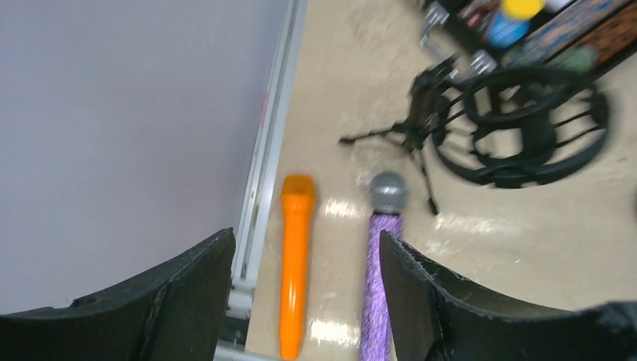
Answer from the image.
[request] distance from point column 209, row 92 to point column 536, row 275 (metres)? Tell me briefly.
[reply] The distance of point column 209, row 92 from point column 536, row 275 is about 0.456 metres.
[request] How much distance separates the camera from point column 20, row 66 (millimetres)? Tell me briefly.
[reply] Point column 20, row 66 sits 194 millimetres from the camera.
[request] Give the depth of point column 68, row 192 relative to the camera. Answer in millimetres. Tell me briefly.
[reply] Measured from the camera, point column 68, row 192 is 231 millimetres away.
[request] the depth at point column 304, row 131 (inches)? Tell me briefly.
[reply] Relative to the camera, point column 304, row 131 sits at a depth of 18.9 inches.
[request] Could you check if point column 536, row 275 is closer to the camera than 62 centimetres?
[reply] yes
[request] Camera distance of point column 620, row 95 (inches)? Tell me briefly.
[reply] Along the camera's viewing axis, point column 620, row 95 is 16.3 inches out.
